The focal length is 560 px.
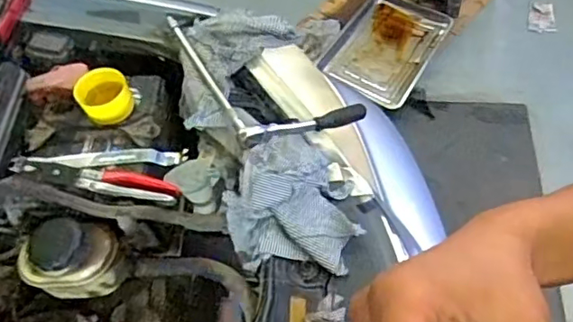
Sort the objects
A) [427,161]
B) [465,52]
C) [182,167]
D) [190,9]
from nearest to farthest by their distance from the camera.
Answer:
[182,167], [190,9], [427,161], [465,52]

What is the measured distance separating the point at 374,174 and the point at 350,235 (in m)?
0.16

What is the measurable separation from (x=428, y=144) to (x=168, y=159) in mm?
1043

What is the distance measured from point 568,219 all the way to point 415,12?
1741 mm

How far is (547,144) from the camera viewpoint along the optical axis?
172.5cm

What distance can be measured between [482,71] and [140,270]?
4.555 feet

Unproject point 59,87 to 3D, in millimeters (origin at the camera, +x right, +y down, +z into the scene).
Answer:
(-327, -111, 874)

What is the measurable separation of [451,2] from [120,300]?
1.49 meters

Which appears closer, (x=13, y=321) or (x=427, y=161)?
(x=13, y=321)

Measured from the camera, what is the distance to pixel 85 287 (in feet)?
2.63

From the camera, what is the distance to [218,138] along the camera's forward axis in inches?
33.73

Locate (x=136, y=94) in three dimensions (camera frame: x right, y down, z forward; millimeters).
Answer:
(-220, -102, 878)

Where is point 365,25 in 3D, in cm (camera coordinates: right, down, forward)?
(28.4, -48.3, 196.2)

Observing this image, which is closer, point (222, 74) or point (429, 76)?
point (222, 74)

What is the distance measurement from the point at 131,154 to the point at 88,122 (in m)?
0.08

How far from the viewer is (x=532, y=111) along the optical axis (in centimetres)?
175.9

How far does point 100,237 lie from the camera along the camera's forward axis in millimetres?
769

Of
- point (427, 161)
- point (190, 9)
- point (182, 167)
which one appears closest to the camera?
point (182, 167)

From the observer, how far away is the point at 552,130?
1.74 meters

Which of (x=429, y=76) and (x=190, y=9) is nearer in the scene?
(x=190, y=9)

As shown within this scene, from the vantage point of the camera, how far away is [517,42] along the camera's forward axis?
184.7 centimetres

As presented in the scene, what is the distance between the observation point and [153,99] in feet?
2.87

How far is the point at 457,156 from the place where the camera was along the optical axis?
66.61 inches
